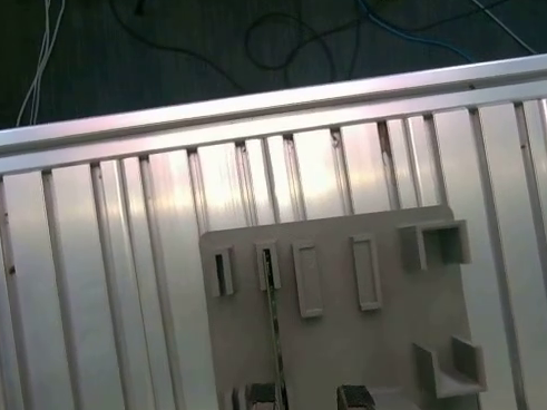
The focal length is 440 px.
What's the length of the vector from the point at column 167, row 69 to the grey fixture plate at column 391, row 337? 41.3 in
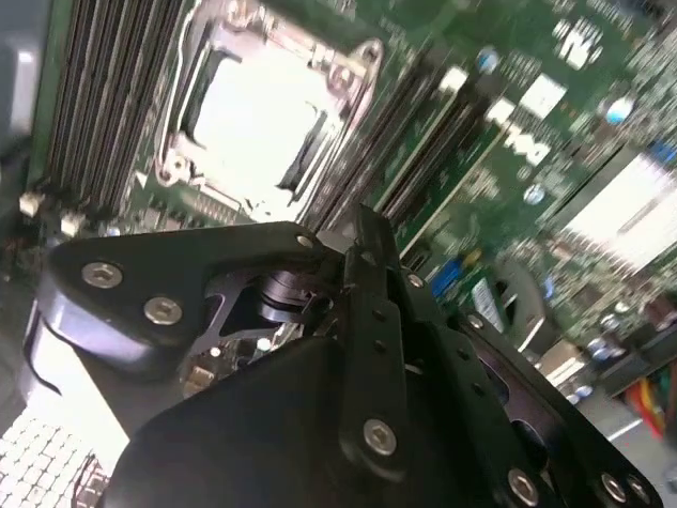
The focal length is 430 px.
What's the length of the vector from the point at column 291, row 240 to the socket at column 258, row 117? 3.2 in
